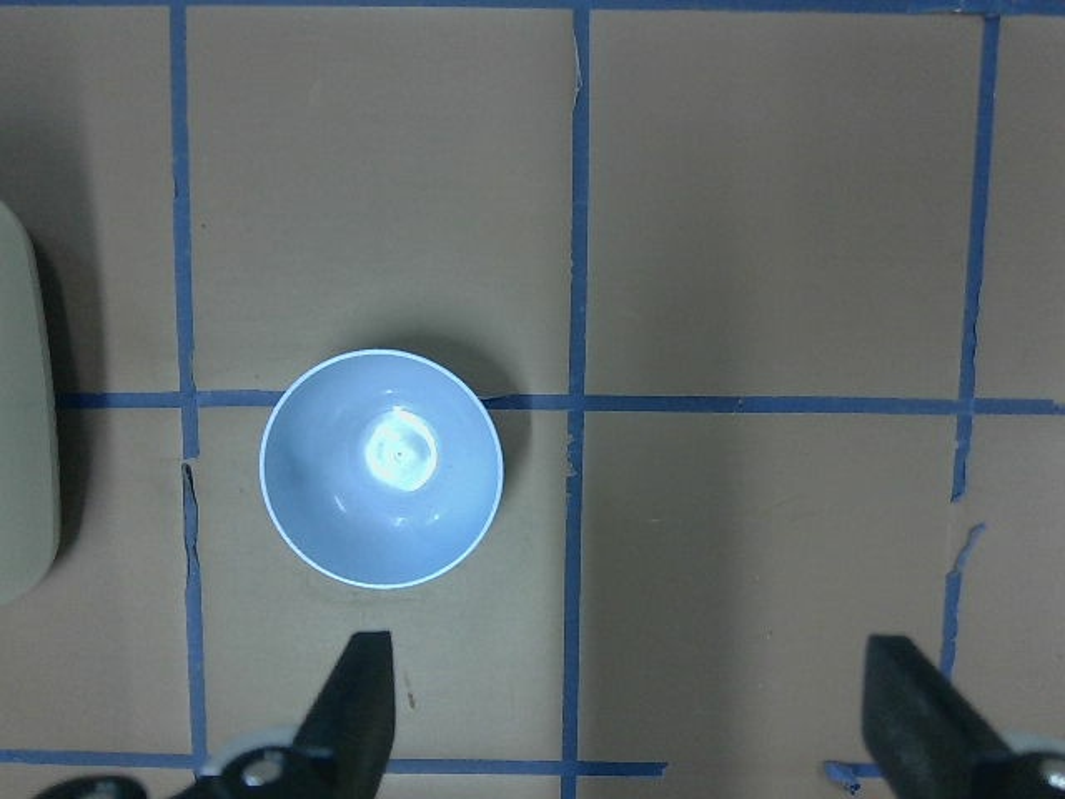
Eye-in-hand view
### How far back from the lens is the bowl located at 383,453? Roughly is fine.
49 cm.

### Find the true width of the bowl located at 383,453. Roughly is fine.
14 cm.

